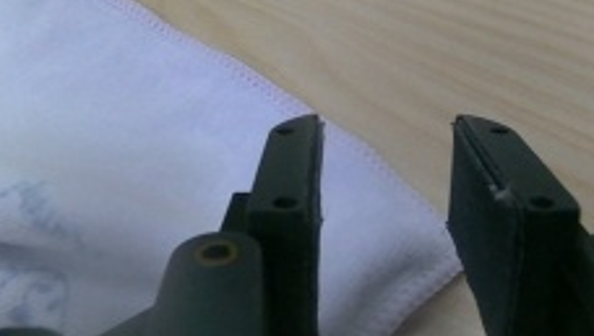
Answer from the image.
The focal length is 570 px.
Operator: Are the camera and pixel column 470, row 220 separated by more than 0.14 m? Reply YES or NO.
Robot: NO
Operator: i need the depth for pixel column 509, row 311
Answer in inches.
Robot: 3.0 in
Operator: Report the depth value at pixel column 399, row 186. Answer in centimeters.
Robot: 15.7 cm
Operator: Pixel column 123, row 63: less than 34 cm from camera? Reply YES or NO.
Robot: YES
